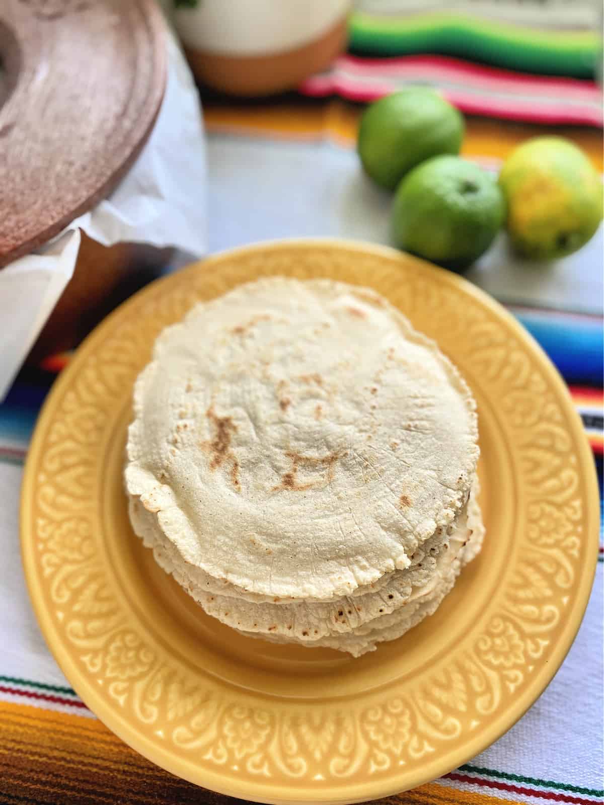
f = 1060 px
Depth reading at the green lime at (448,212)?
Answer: Its depth is about 19.9in.
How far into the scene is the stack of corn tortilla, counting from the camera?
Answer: 16.9in or so.
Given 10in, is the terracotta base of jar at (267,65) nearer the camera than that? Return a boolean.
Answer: false
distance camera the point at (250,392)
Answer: Its depth is about 17.6in.
